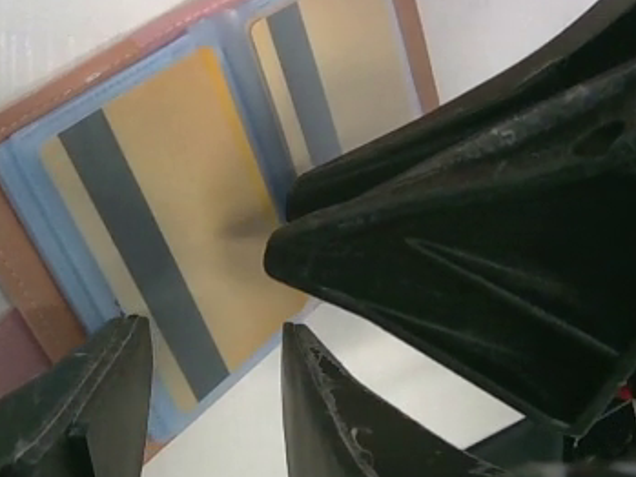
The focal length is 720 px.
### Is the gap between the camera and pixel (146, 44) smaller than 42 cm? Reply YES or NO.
YES

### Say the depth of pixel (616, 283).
15.1 cm

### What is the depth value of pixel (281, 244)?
17.6 cm

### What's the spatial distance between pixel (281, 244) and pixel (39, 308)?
6.1 cm

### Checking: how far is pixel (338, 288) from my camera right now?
17.7 cm

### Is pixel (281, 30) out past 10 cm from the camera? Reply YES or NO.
YES

